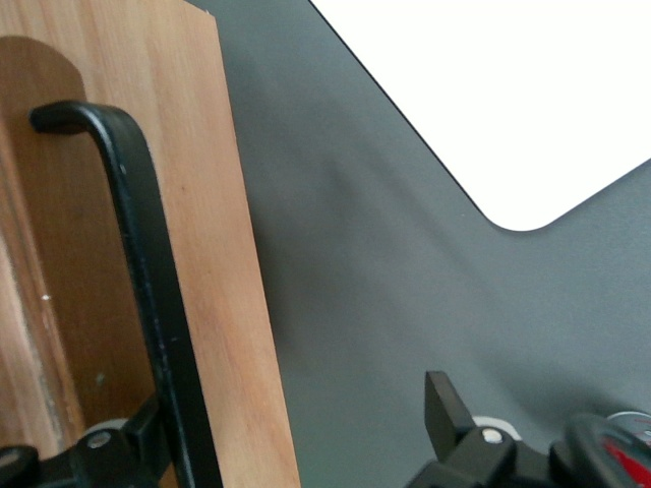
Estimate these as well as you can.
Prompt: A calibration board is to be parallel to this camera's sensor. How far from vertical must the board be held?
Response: 64 deg

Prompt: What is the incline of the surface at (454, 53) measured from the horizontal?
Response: 1 deg

